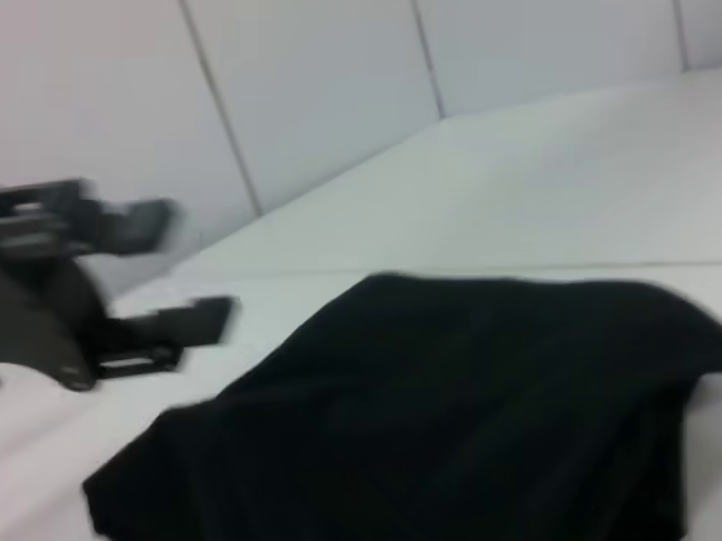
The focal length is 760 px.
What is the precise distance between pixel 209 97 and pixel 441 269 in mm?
515

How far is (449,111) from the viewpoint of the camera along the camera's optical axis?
1.286m

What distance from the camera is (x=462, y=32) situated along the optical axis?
46.56 inches

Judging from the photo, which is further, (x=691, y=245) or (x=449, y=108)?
(x=449, y=108)

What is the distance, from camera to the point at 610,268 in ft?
1.704

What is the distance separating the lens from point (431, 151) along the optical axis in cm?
116.1

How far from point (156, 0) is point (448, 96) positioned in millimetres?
502

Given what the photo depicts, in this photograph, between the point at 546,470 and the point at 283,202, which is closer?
the point at 546,470

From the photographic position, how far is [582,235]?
1.965 feet

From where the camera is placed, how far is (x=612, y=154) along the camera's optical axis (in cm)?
79.4

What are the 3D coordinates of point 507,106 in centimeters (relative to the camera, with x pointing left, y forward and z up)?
(-23.0, 120.5, 25.7)

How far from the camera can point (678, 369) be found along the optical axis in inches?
13.38

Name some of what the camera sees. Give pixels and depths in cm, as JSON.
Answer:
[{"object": "shirt", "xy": [438, 420], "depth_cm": 36.3}, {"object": "white panelled wall", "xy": [323, 79], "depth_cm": 113.2}]

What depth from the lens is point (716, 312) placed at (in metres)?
0.411

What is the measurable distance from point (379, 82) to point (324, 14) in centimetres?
13.9

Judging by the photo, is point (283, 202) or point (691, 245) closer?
point (691, 245)

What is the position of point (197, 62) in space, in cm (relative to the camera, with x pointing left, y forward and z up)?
(21.0, 99.9, 26.8)

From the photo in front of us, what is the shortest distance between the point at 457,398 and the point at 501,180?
0.520 meters
